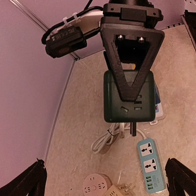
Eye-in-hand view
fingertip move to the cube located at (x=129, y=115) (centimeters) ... 2.6 to the right; 0.9 up; 5.9 forward
